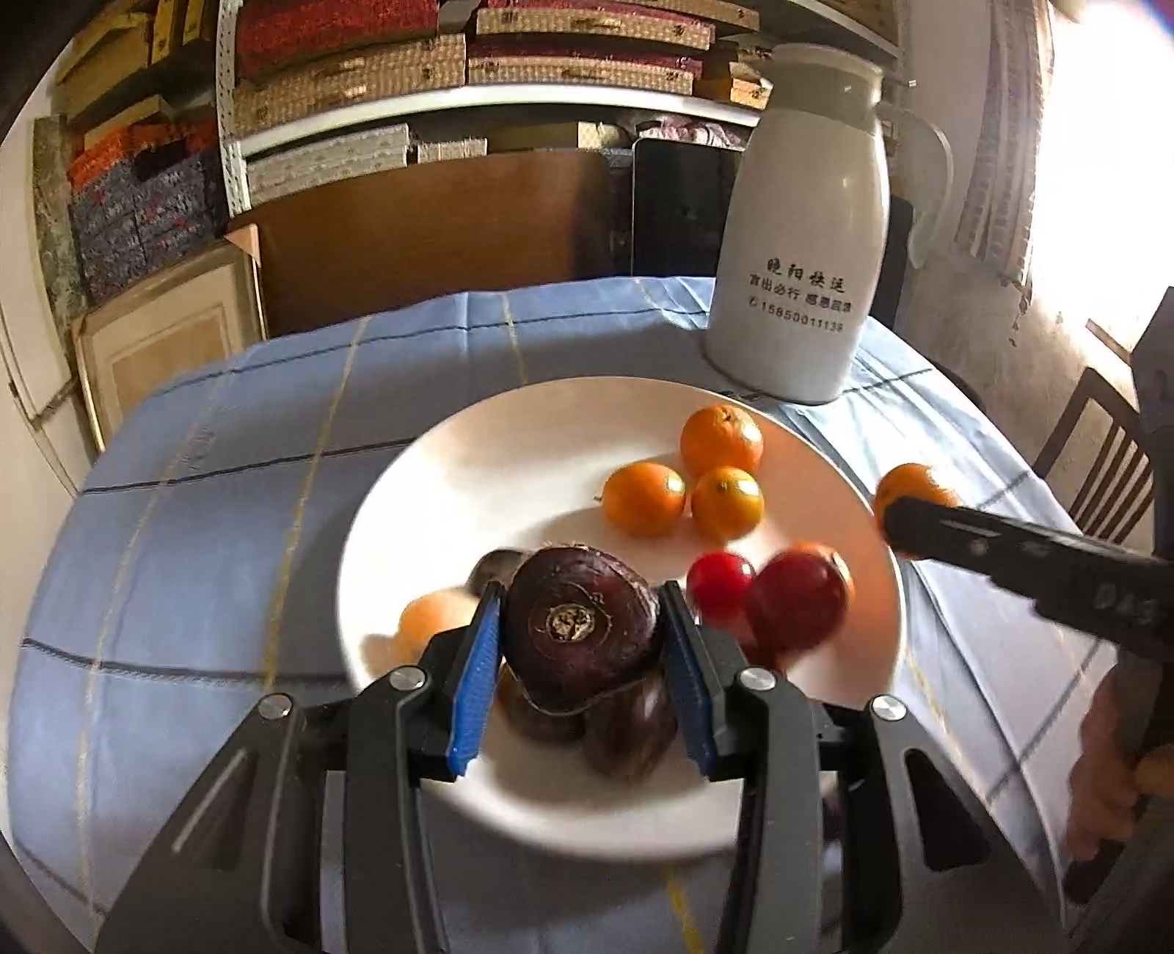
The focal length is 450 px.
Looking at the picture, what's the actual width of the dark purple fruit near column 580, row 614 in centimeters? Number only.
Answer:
4.0
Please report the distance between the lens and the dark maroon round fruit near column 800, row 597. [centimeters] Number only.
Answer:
13.1
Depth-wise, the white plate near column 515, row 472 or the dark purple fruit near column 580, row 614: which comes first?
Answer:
dark purple fruit
